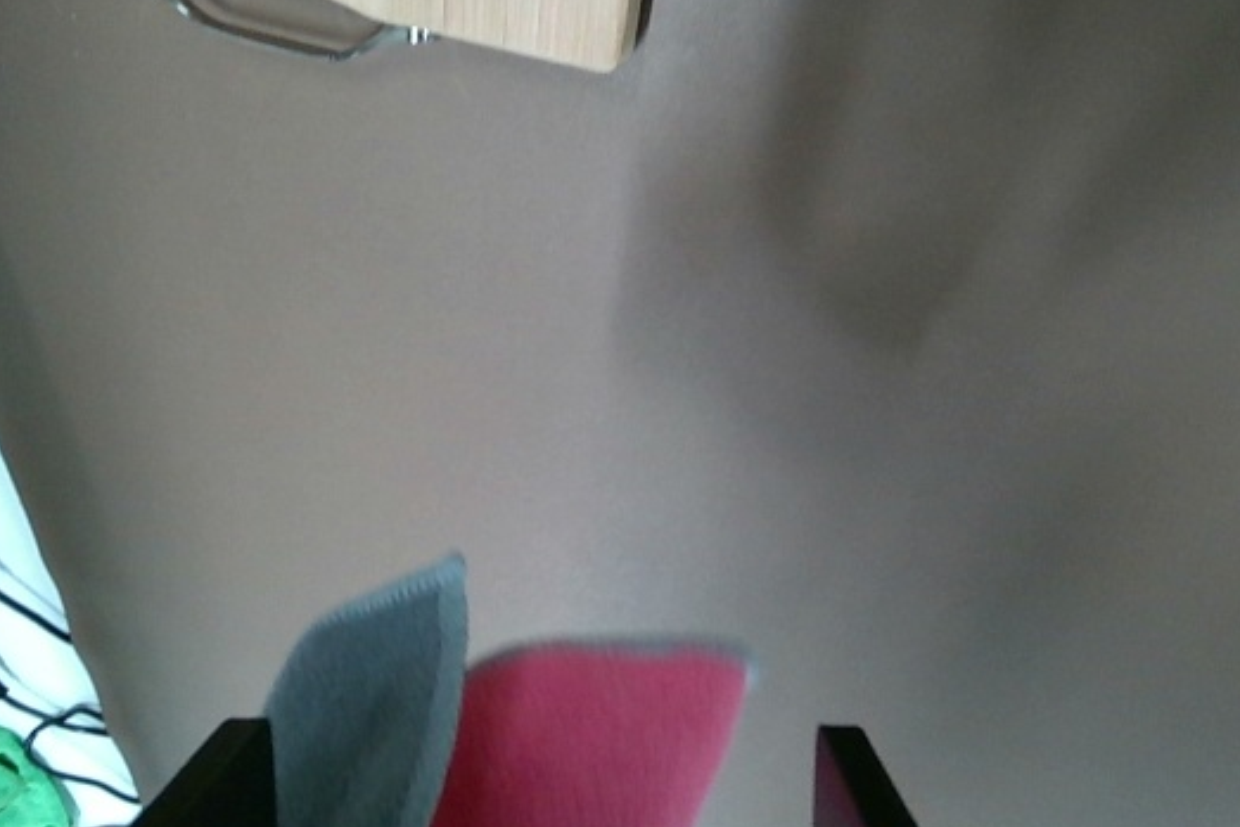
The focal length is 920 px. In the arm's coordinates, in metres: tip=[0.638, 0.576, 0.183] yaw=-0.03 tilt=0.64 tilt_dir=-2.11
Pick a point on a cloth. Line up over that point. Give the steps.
Cloth: at (563, 809)
Spot straight below the gripper: (762, 269)
Gap right in the image ≈ 0.002 m
Gap up in the image ≈ -0.018 m
Image right, in the arm's axes = (cos(yaw), sin(yaw)) = (cos(-0.03), sin(-0.03)) = (1.000, -0.030)
Image up, in the arm's axes = (-sin(yaw), cos(yaw)) = (0.030, 1.000)
Move = gap right · image right + gap up · image up = 0.002 · (1.000, -0.030) + (-0.018) · (0.030, 1.000) = (0.001, -0.018) m
Goal = tip + move = (0.638, 0.576) + (0.001, -0.018) = (0.639, 0.558) m
Distance to move = √(0.001² + (-0.018)²) = 0.018 m
Lined up already (within 0.02 m)? 0.018 < 0.02, so yes
